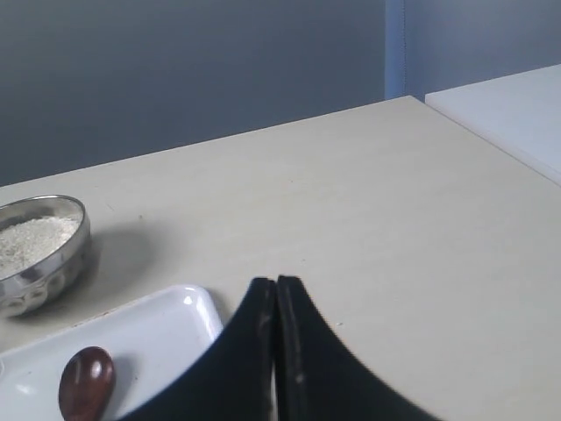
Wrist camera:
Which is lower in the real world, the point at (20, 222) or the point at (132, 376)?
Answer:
the point at (132, 376)
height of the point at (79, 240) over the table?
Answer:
5.8 cm
